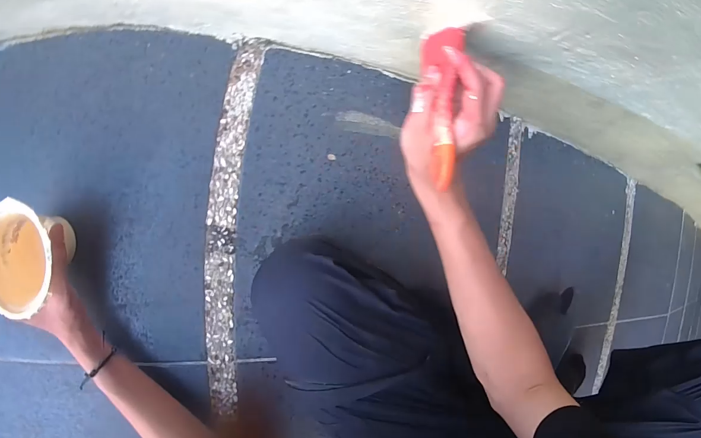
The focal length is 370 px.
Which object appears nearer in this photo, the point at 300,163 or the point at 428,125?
the point at 428,125

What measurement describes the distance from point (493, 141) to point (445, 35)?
292 mm

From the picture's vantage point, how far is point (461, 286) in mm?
347

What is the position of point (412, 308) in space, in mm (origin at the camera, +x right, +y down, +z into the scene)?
(62, 90, 355)

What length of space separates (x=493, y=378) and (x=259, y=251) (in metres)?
0.29

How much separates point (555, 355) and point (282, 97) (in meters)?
0.56

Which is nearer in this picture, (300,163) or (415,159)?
(415,159)

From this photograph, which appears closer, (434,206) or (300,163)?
(434,206)

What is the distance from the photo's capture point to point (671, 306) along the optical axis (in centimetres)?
85.7

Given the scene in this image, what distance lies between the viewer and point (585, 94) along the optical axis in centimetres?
40.0

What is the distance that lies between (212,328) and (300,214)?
0.17 metres

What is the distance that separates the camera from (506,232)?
1.838 ft

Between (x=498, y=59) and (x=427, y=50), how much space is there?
0.12 m

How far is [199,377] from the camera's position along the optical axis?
0.38 metres

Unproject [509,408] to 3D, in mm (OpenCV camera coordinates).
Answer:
(157, 192, 308)

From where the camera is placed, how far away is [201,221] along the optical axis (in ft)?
1.24

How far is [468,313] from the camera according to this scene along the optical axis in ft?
1.14

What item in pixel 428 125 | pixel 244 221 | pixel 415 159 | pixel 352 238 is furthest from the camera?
pixel 352 238

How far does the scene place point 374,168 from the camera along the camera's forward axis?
45.8cm

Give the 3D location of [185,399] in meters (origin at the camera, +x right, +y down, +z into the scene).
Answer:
(-0.212, 0.205, 0.371)

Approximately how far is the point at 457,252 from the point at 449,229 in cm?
2.4

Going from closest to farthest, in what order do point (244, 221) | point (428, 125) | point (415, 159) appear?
point (428, 125), point (415, 159), point (244, 221)

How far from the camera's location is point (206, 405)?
381 millimetres
